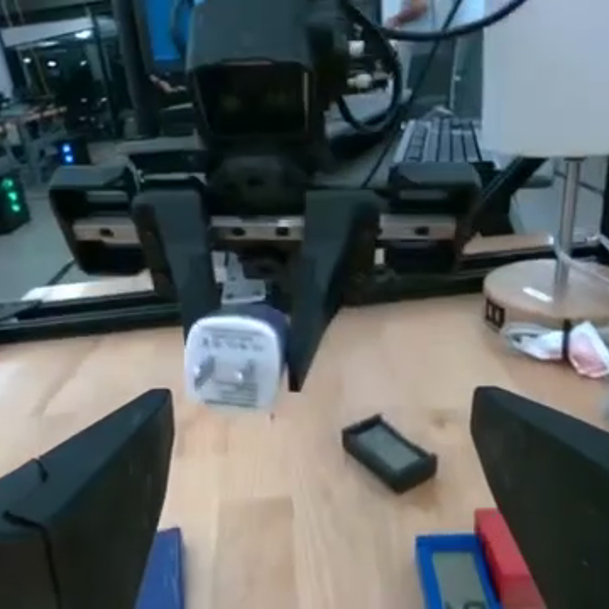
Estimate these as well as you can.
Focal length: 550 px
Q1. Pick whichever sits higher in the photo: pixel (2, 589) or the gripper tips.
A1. the gripper tips

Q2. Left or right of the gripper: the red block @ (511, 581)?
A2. right

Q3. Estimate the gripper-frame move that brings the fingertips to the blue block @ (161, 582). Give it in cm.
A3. left: 6.9 centimetres; down: 18.2 centimetres; forward: 12.9 centimetres

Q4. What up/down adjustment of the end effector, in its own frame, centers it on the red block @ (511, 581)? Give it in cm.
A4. down: 16.3 centimetres

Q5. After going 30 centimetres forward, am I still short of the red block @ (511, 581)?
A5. no

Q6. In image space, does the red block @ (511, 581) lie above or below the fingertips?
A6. below

